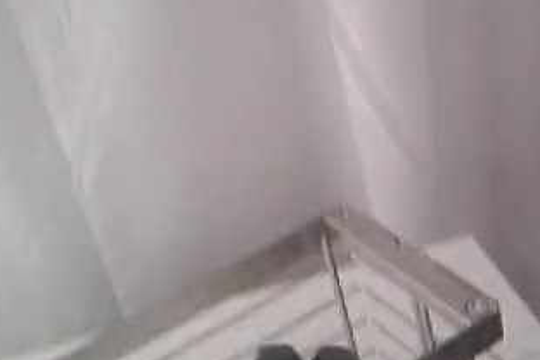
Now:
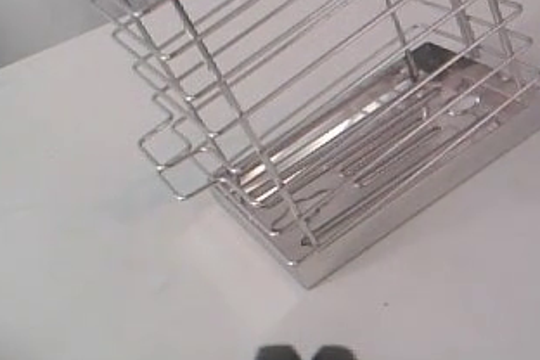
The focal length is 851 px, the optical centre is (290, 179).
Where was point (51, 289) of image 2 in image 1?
out of view
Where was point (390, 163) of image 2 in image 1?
out of view
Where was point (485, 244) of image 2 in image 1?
out of view
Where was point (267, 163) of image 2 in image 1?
out of view
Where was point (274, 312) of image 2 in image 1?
out of view
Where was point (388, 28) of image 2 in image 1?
out of view
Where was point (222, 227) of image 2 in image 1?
out of view
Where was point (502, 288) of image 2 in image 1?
out of view
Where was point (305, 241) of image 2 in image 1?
out of view
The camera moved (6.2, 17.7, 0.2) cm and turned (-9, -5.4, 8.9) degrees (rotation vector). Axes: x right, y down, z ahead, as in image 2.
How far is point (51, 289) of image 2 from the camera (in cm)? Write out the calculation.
Same point in image 1: out of view, so can't triangulate
Depth ≈ 46.5 cm
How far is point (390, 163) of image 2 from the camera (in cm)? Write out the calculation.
Same point in image 1: out of view, so can't triangulate
Depth ≈ 44.1 cm
